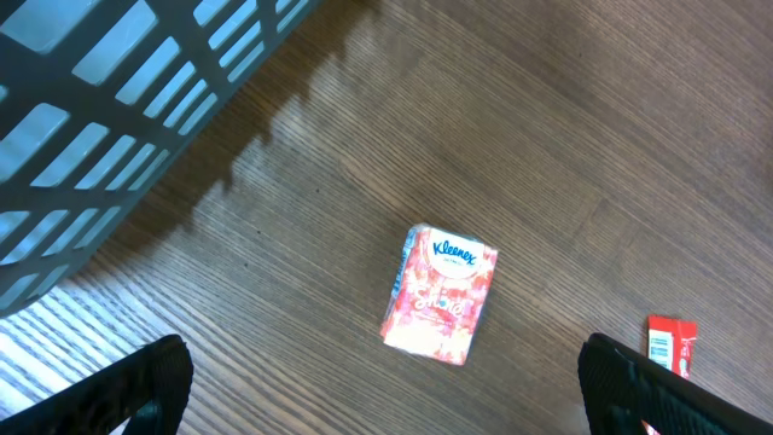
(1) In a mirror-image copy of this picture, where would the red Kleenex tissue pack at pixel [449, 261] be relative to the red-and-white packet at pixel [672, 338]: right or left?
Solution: right
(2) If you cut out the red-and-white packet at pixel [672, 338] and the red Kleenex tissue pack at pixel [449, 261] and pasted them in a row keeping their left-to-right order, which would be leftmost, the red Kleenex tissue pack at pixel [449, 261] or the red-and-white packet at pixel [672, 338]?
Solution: the red Kleenex tissue pack
